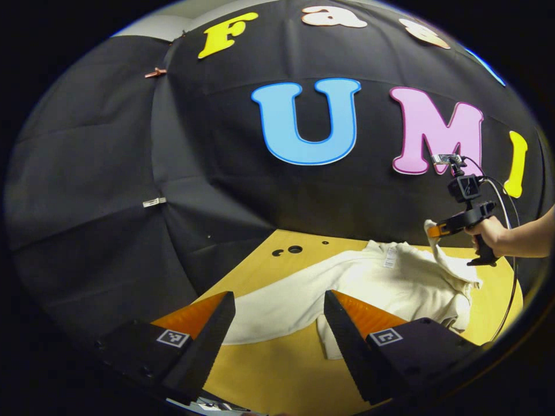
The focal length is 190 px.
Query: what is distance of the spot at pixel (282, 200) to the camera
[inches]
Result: 27.2 in.
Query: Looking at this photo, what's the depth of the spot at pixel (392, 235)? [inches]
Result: 22.6 in.
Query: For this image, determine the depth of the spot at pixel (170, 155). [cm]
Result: 64.9 cm.
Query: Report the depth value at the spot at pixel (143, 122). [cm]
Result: 52.6 cm.
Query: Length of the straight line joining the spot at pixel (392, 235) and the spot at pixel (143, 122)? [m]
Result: 1.089 m.
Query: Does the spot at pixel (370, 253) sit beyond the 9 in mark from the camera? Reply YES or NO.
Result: YES.
